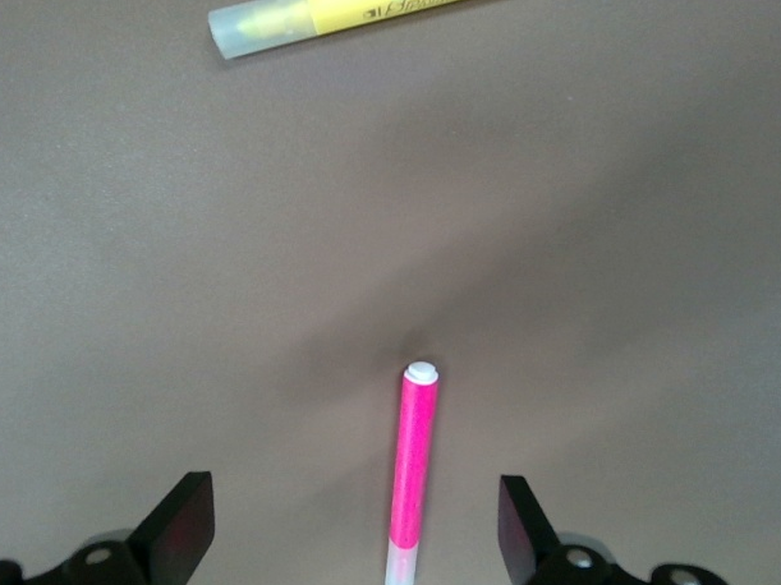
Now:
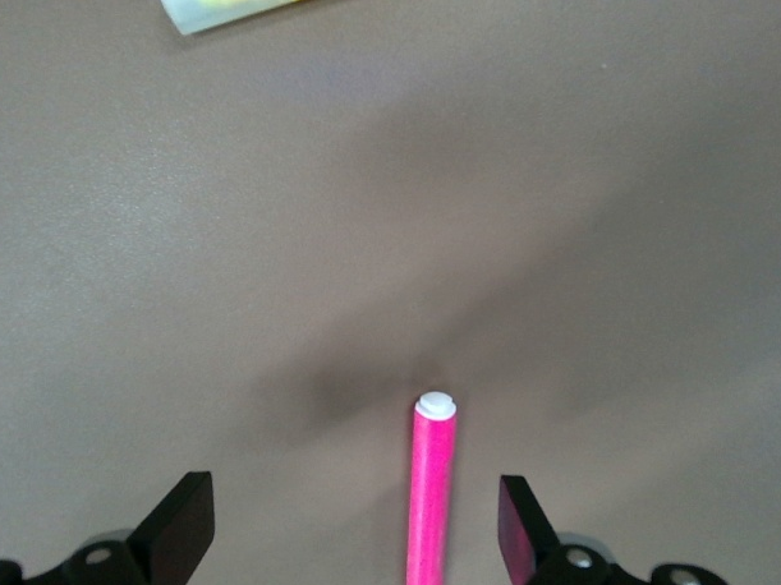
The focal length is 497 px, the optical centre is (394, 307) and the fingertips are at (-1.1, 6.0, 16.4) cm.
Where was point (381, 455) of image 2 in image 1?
[373, 414]
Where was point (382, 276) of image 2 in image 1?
[382, 261]
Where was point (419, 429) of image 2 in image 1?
[407, 393]
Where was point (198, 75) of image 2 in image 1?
[236, 91]
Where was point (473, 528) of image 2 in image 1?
[450, 476]
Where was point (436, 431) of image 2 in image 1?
[422, 394]
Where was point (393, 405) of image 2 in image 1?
[384, 373]
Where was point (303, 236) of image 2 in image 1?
[316, 227]
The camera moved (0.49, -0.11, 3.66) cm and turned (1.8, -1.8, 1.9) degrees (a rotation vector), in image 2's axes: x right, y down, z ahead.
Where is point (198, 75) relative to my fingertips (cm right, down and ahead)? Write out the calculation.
In image 1: (236, 91)
Lens distortion: small
Without the rotation = (236, 91) rotated by (-1.8, 1.8, -1.9) degrees = (248, 116)
Shift in x = 248 - 198 = 50 px
Pixels from centre = 248 - 394 = -146 px
Depth = (focal length * move right - pixels from centre * move ahead) / shift = (497 * 0.49 - (-146) * 3.66) / 50 = (243.53 - (-534.36)) / 50 = 777.89 / 50 = 15.6 cm
Right of the camera = (x - centre x) * depth / focal length = (198 - 394) * 15.6 / 497 = -6.2 cm
Down from the camera = (y - centre y) * depth / focal length = (75 - 307) * 15.6 / 497 = -7.3 cm
From the fingertips = (right, down, depth) - fingertips = (-6.2, -7.3, 15.6) - (-1.1, 6.0, 16.4) = (-5.1, -13.3, -0.8) cm
Would closing now pinch that exact spot? no
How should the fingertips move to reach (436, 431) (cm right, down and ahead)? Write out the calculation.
In image 1: (422, 394)
Lens distortion: small
Without the rotation = (422, 394) rotated by (-1.8, 1.8, -1.9) degrees = (441, 409)
Shift in y = 409 - 431 = -22 px
Pixels from centre = 409 - 307 = 102 px
Depth = (focal length * move down - pixels from centre * move ahead) / shift = (497 * (-0.11) - 102 * 3.66) / (-22) = (-54.67 - 373.32) / (-22) = -427.99 / (-22) = 19.5 cm
Right of the camera = (x - centre x) * depth / focal length = (436 - 394) * 19.5 / 497 = 1.6 cm
Down from the camera = (y - centre y) * depth / focal length = (431 - 307) * 19.5 / 497 = 4.9 cm
From the fingertips = (right, down, depth) - fingertips = (1.6, 4.9, 19.5) - (-1.1, 6.0, 16.4) = (2.7, -1.1, 3.1) cm
Would closing now pinch that exact spot? no
